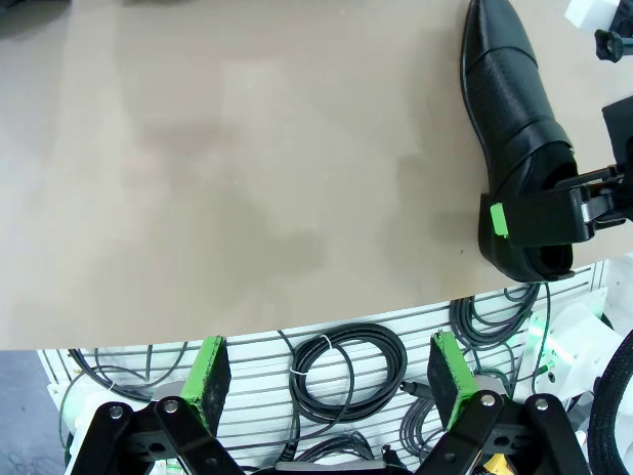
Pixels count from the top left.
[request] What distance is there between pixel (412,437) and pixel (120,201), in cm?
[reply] 61.6 cm.
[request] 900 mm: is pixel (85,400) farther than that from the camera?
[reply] No.
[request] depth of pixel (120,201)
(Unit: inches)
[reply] 11.1 in.
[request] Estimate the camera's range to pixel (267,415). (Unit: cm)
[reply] 53.3 cm.
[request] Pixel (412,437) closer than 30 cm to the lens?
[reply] No.
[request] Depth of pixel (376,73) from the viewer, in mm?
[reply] 291 mm.
